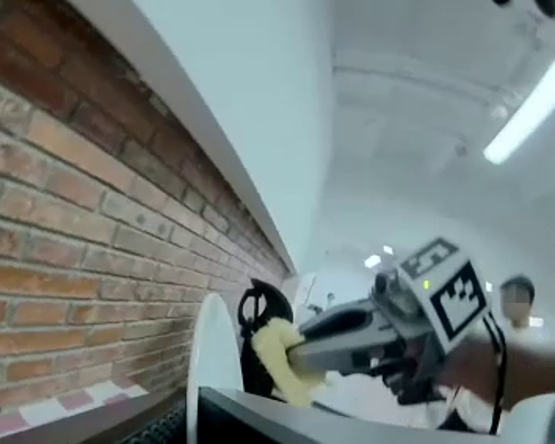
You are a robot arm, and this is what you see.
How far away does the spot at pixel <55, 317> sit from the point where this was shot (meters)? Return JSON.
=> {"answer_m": 0.281}
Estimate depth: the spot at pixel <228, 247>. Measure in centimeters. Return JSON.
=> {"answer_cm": 101.2}
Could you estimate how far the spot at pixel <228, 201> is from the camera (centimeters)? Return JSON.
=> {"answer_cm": 90.9}
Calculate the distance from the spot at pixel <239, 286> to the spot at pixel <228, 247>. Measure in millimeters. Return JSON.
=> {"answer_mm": 372}
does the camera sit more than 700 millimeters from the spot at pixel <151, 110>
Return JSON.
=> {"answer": false}
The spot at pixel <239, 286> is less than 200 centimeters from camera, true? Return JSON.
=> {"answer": true}
